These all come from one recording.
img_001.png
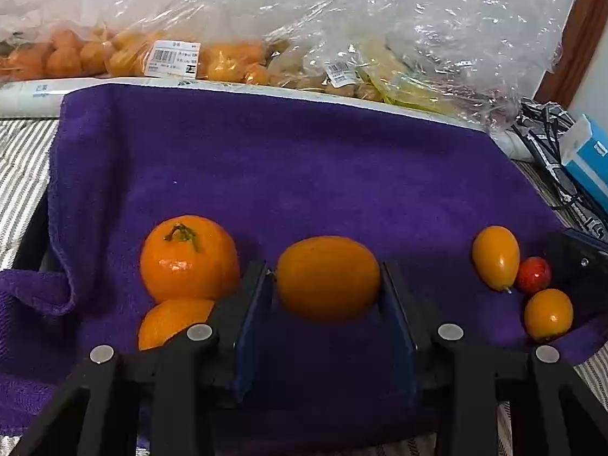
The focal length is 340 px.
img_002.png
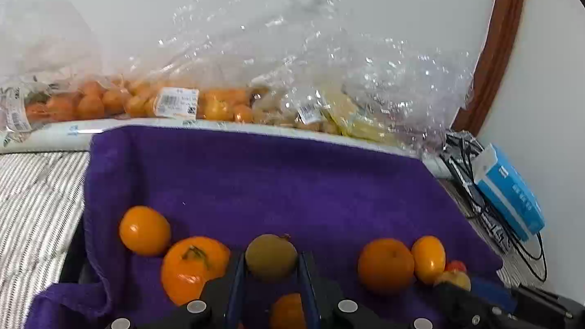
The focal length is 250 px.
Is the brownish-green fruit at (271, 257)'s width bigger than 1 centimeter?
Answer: yes
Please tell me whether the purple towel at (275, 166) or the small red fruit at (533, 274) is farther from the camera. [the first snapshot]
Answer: the purple towel
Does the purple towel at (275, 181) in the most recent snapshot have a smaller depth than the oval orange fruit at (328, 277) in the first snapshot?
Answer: no
